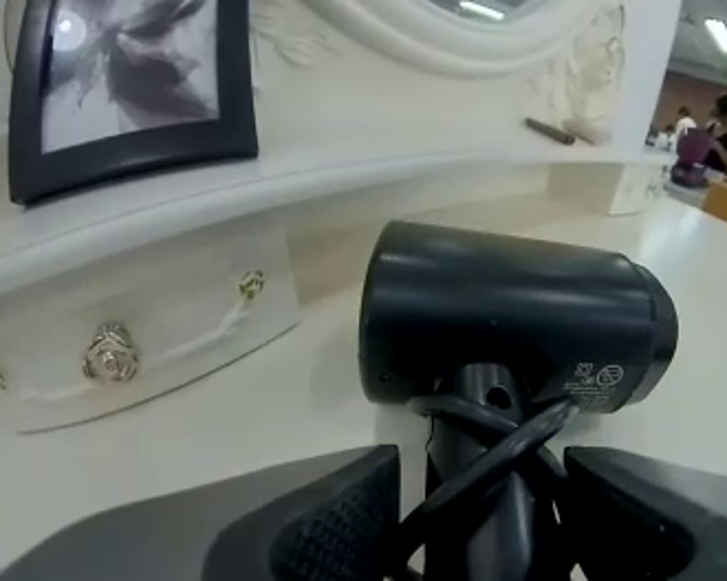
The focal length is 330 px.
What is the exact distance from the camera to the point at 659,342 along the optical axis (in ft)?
0.295

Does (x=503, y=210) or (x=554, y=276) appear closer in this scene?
(x=554, y=276)

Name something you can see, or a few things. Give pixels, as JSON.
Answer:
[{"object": "drawer knob", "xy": [106, 355]}, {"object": "black cord", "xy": [485, 465]}]

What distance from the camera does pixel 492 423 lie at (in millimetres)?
86

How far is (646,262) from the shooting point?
0.239 m

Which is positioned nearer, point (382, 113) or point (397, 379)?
point (397, 379)

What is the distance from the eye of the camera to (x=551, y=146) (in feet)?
0.742

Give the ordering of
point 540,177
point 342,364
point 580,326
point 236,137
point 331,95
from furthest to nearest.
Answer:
point 540,177
point 331,95
point 342,364
point 236,137
point 580,326

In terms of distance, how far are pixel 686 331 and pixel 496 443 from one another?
204mm

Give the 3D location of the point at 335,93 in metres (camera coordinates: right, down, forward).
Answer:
(-0.028, -0.149, 0.240)

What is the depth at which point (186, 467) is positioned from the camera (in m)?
0.133

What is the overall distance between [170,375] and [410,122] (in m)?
0.257

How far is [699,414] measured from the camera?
11.1 cm

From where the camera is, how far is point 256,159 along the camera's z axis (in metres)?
0.153

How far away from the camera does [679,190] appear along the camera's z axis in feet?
5.328

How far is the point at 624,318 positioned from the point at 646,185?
1.286ft

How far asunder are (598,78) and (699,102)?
15.238 feet

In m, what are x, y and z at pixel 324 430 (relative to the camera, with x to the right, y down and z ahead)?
(-0.019, 0.060, 0.142)
